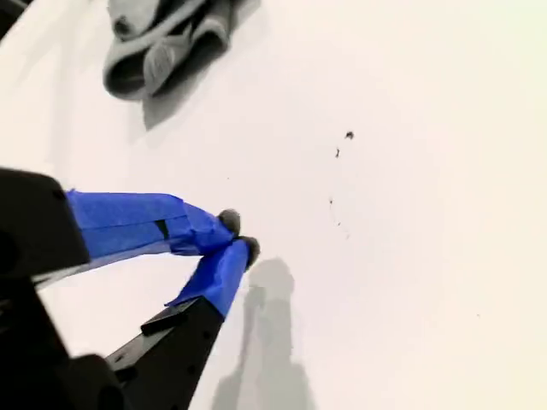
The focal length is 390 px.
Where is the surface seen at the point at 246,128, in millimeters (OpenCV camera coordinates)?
(-16, -41, 206)

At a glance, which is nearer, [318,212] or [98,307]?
[318,212]

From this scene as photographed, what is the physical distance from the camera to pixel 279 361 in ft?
0.504

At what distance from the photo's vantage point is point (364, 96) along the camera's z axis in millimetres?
168

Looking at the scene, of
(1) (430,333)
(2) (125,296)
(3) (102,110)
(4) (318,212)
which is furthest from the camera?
(3) (102,110)

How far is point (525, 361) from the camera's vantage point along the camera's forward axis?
11.0 centimetres

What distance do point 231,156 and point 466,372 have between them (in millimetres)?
143

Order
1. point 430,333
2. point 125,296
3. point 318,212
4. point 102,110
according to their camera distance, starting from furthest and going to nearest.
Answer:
point 102,110, point 125,296, point 318,212, point 430,333

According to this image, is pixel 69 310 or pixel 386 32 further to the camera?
pixel 69 310

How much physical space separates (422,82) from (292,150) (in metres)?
0.062

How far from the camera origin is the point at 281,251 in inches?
6.67

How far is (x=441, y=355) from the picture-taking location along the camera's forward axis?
4.83 inches

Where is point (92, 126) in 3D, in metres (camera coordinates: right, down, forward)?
(-0.151, -0.064, 0.318)

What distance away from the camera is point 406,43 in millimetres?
163

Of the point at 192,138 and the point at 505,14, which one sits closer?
the point at 505,14

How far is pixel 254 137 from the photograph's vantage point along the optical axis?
0.658 feet

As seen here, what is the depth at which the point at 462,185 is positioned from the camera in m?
0.134

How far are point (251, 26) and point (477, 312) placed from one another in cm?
19.5

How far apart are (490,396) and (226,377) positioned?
101mm

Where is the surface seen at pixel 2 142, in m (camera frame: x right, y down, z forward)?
(-0.306, -0.070, 0.432)

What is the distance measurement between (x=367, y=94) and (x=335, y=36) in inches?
1.63

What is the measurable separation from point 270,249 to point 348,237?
0.124 feet

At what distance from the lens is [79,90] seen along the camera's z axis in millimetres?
354
